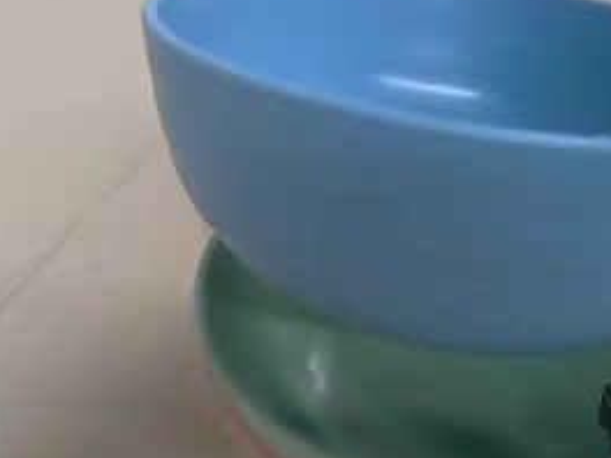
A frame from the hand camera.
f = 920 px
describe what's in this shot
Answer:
A close-up of a blue bowl sitting on a green bowl, with a pale beige surface behind them.
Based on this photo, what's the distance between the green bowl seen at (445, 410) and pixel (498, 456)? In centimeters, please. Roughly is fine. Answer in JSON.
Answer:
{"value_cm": 2}
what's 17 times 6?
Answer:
102
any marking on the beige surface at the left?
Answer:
a faint, darker diagonal line
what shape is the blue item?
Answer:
It's round and deep with curved sides, open at the top.
